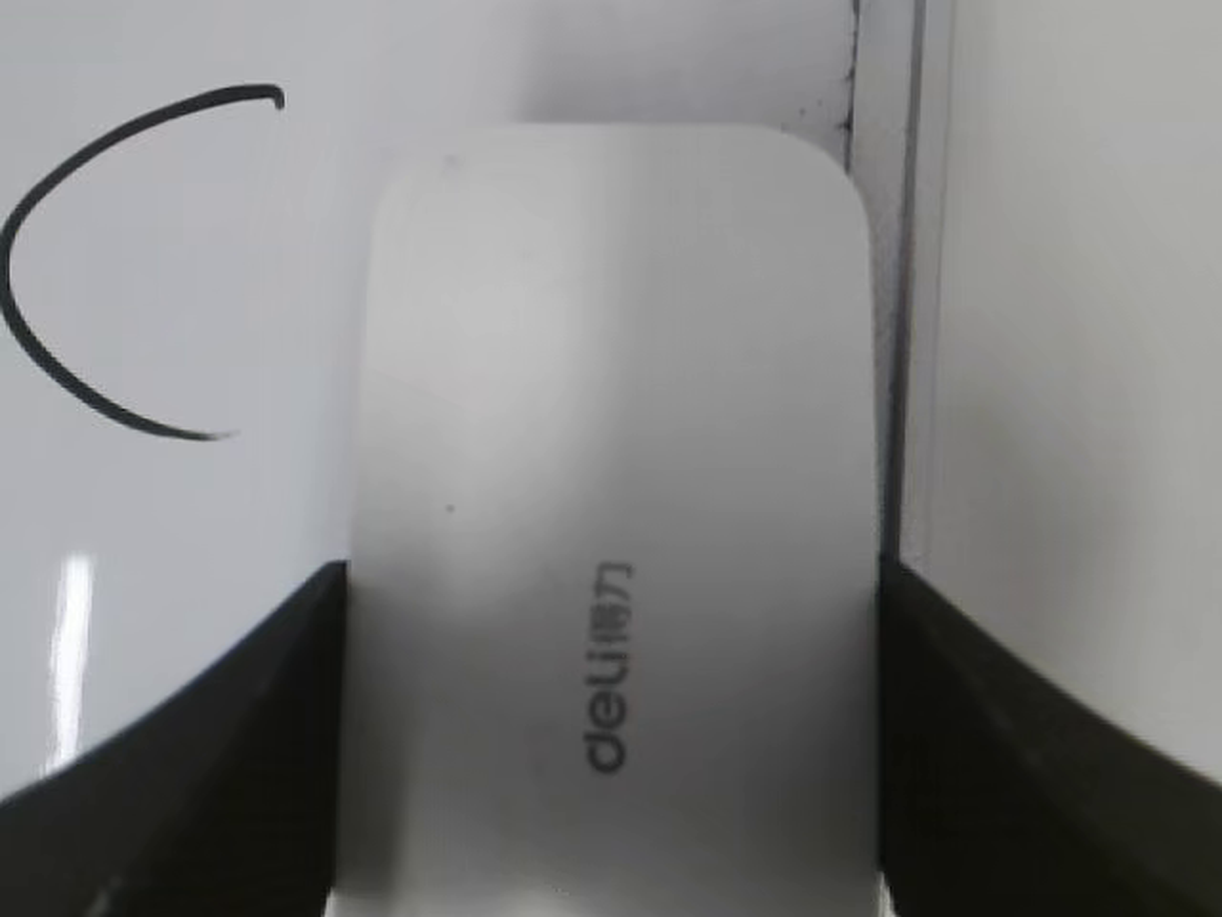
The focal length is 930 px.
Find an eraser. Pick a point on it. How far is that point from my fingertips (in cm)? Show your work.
Where the fingertips would meet: at (606, 620), depth: about 12.1 cm
Eraser: at (611, 476), depth: about 10.4 cm
Ahead = object depth - fingertip depth = 10.4 - 12.1 = -1.7 cm
Right of the fingertips: about 0.1 cm
Down from the fingertips: about -2.0 cm
Distance = sqrt(ahead^2 + right^2 + down^2) = sqrt((-1.7)^2 + 0.1^2 + (-2.0)^2) = 2.6 cm
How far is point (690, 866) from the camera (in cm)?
9.8
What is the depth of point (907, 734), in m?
0.097
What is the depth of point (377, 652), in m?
0.103
